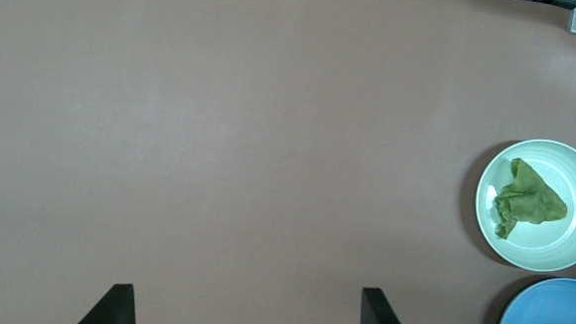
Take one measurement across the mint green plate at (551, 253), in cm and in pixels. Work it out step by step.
Real size ~ 19.8 cm
Opposite edges: (531, 140), (531, 270)
Size in pixels = 270 - 140 = 130 px
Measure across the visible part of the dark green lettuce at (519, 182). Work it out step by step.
Real size ~ 10.1 cm
Opposite edges: (512, 160), (533, 224)
Size in pixels = sqrt((533 - 512)**2 + (224 - 160)**2) = 67 px
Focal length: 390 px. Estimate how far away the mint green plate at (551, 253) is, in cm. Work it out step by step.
Distance from the camera = focal length * real size / size in pixels = 390 * 19.8 / 130 = 59.4 cm
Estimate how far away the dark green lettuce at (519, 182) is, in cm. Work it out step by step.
Distance from the camera = focal length * real size / size in pixels = 390 * 10.1 / 67 = 58.8 cm
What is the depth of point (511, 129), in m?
0.61
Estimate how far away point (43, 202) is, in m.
0.61
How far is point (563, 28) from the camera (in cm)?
61.8
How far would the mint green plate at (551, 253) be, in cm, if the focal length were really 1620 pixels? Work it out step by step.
Distance from the camera = focal length * real size / size in pixels = 1620 * 19.8 / 130 = 246.7 cm
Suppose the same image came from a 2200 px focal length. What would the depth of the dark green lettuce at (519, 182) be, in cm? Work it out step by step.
Distance from the camera = focal length * real size / size in pixels = 2200 * 10.1 / 67 = 331.6 cm
